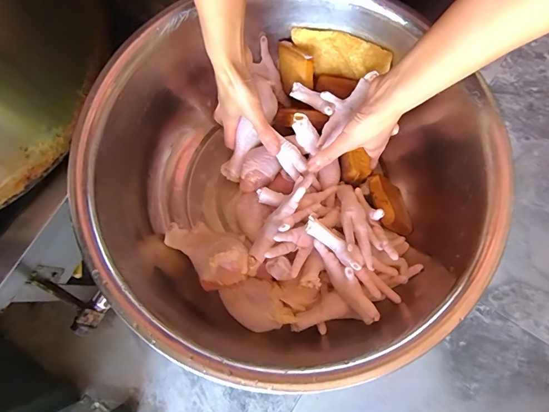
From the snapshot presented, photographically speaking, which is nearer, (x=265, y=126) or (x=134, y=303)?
(x=134, y=303)

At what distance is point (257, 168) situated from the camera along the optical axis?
45.8cm

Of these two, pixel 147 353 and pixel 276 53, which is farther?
pixel 147 353

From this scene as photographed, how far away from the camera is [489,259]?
0.34m

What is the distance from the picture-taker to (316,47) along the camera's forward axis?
18.74 inches

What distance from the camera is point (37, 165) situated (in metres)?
0.51

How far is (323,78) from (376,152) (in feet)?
0.42

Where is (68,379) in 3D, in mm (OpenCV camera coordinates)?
(-484, 408, 862)

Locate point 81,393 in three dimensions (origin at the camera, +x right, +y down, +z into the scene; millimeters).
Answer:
(-455, 442, 864)

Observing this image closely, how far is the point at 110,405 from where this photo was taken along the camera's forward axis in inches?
34.32

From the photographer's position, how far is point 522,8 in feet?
0.91

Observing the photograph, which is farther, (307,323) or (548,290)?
(548,290)

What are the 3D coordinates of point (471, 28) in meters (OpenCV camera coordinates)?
(0.164, -0.147, 0.303)

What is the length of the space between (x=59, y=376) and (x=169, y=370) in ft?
0.83

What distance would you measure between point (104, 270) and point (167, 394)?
26.22 inches

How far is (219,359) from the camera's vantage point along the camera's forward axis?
329 millimetres

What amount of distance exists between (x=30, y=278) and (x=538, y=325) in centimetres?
110.5

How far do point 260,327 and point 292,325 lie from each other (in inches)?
1.48

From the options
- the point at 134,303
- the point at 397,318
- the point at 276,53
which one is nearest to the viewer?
the point at 134,303

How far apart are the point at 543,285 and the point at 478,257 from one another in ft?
2.39

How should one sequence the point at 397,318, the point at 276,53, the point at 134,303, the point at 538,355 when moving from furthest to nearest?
the point at 538,355 → the point at 276,53 → the point at 397,318 → the point at 134,303

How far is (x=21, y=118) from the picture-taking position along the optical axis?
17.98 inches

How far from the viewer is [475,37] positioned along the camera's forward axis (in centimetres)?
30.5
